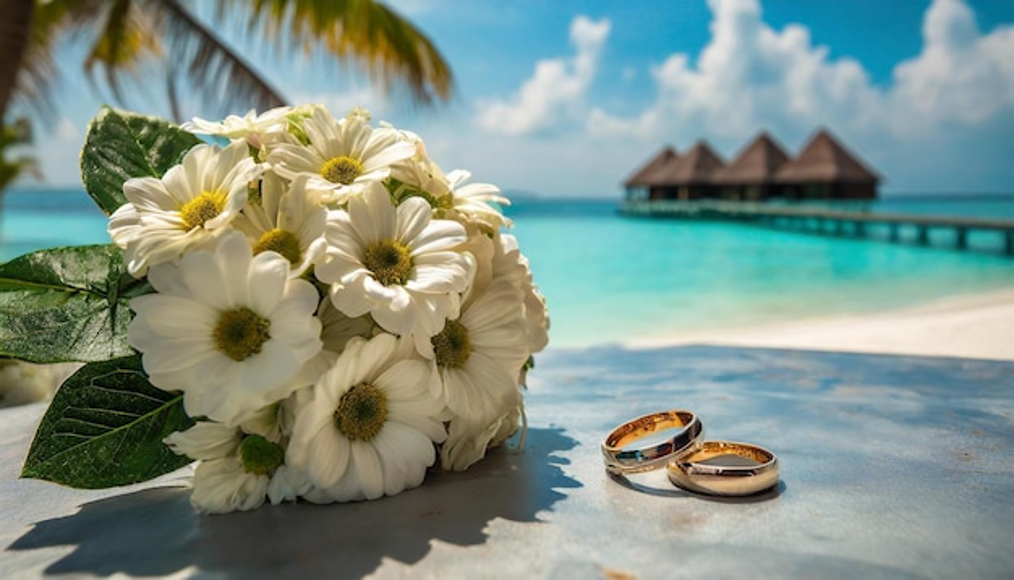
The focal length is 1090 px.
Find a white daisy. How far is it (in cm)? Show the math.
Position in the image: (225, 329)
Endpoints: (128, 337), (319, 323)
Size in the image = √((319 − 128)² + (337 − 323)²) = 192 px
Actual size ≈ 5.5 cm
Distance = focal length × actual size ÷ size in the image = 1090 × 5.5 ÷ 192 = 31.2 cm
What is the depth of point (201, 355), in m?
0.318
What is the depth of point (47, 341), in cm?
33.4
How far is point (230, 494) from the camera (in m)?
0.329
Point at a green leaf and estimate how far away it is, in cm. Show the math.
Position in the image: (107, 430)
Endpoints: (25, 460), (182, 400)
Size in the image = √((182 − 25)² + (460 − 400)²) = 168 px
Actual size ≈ 5.2 cm
Distance = focal length × actual size ÷ size in the image = 1090 × 5.2 ÷ 168 = 33.7 cm
